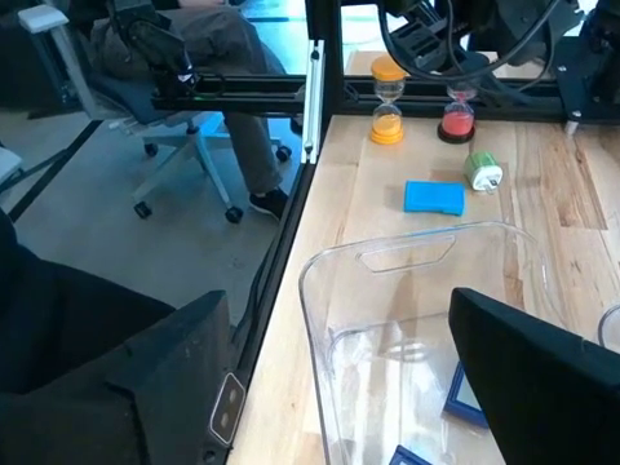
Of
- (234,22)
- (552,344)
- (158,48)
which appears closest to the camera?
(552,344)

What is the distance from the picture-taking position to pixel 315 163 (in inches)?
21.14

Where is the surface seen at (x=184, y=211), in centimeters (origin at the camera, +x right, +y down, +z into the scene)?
(-52.1, -8.8, 172.9)

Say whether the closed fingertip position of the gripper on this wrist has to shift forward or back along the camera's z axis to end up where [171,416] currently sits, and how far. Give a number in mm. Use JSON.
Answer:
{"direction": "back", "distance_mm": 38}

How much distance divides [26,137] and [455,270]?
8.408 ft

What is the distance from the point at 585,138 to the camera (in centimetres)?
51.6

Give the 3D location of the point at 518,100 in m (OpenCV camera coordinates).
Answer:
(0.266, -0.169, 0.533)

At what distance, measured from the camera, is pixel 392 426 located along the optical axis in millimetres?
321

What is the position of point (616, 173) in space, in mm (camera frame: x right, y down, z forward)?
(347, -67, 472)

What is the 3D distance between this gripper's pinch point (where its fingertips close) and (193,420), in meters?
0.05

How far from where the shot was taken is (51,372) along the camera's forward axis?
40.3 cm

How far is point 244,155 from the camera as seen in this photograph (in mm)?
1490

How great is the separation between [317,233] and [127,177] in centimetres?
170.2

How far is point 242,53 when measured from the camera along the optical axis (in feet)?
3.96

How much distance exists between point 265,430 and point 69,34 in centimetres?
143.8

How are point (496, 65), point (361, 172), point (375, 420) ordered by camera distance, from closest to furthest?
point (375, 420) < point (496, 65) < point (361, 172)

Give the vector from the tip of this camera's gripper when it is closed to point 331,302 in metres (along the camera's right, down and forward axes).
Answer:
(0.010, 0.048, 0.287)

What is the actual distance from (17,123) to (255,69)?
188.9 cm

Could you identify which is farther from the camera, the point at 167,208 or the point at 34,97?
the point at 34,97

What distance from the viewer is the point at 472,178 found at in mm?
472

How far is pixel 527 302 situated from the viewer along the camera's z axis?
14.93 inches

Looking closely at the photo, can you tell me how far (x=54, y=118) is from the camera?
2.36 meters

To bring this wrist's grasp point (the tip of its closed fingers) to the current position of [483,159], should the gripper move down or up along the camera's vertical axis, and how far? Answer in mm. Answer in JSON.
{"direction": "up", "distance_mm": 100}

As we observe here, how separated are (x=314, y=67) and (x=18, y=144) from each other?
2309mm

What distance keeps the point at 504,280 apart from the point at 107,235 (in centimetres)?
163.0

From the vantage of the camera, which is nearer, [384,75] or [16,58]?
[384,75]

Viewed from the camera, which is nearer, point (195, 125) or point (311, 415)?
point (311, 415)
